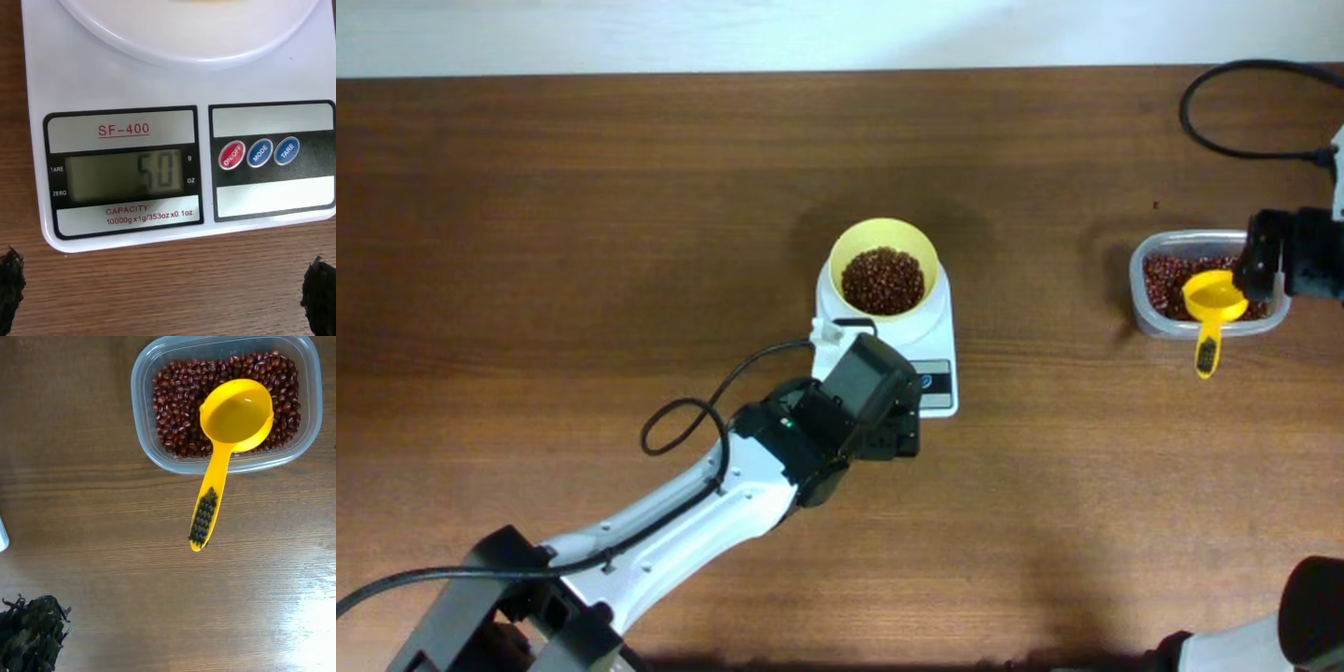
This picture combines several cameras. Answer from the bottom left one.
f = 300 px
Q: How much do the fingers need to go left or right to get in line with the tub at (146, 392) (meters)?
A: 0.057 m left, roughly.
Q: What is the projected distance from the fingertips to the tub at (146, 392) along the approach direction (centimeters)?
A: Roughly 21.2 cm ahead of the tips.
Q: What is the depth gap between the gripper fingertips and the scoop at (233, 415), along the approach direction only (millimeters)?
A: About 211 mm.
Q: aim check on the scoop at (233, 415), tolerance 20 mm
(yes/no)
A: no
